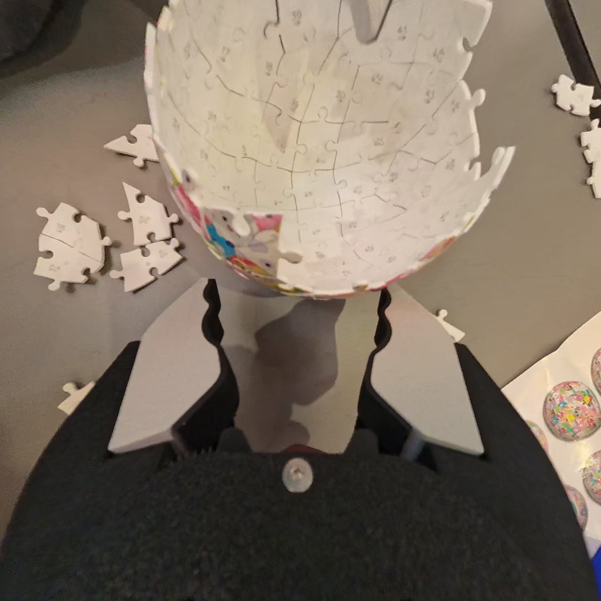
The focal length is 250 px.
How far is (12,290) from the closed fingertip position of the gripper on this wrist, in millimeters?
175

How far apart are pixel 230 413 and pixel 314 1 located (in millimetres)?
157

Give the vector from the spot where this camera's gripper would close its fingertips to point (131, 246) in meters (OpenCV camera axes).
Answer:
(-0.109, -0.025, 0.020)

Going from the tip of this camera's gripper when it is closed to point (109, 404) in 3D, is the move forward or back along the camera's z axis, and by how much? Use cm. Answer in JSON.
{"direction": "back", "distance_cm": 7.8}

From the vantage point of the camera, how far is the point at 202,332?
0.089m

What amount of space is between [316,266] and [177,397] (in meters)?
0.069

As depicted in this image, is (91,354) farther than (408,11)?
Yes

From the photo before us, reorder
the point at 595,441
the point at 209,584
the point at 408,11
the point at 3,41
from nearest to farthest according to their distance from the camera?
1. the point at 209,584
2. the point at 408,11
3. the point at 3,41
4. the point at 595,441

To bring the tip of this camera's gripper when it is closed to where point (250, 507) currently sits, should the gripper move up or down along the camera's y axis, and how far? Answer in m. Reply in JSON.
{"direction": "down", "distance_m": 0.047}

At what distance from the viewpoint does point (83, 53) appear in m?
0.165

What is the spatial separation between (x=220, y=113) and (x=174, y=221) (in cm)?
7.8

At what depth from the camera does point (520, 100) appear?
201 mm

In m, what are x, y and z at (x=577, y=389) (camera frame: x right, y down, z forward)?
(0.210, 0.067, 0.191)

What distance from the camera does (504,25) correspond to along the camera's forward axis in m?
0.202

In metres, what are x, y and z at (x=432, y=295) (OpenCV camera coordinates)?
(0.097, -0.004, 0.185)

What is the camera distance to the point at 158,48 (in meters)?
0.075

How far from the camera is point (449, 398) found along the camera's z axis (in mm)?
68

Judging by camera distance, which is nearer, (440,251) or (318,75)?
(440,251)

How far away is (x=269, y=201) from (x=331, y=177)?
0.129 ft

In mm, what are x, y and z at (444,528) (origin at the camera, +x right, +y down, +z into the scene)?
(24, 39, 43)

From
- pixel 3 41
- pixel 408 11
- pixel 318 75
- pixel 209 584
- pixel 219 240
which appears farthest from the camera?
pixel 3 41

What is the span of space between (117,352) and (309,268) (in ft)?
0.460

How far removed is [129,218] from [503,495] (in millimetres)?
210

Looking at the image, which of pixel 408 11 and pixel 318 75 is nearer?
pixel 408 11

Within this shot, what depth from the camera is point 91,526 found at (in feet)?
0.147

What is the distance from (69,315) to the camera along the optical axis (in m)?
0.157

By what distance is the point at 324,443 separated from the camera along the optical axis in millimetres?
171
